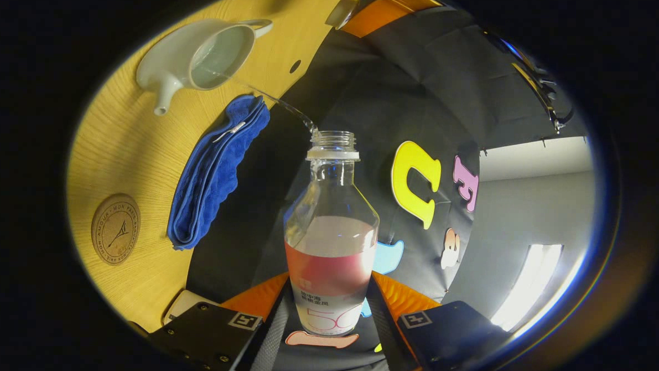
Operator: What distance is pixel column 257, row 295 from the camera at (inches)?
Robot: 3.4
Operator: Distance of pixel column 186, row 261 from the lens (inches)?
Robot: 12.0
Operator: what's the real distance pixel column 233, row 109 to pixel column 186, row 261
[inches]
Robot: 16.6
Operator: Camera-to-pixel column 456, row 153 range (inches)?
Robot: 27.2
Operator: Of pixel column 361, row 185 and pixel column 202, row 198, which lies nearer to the camera?
Robot: pixel column 202, row 198
Operator: How far apart are pixel column 257, row 295 and pixel column 361, row 185 in real space, point to point (inches)?
Robot: 20.0
Operator: From the camera, how far is pixel column 339, row 312 (inches)?
Robot: 3.5
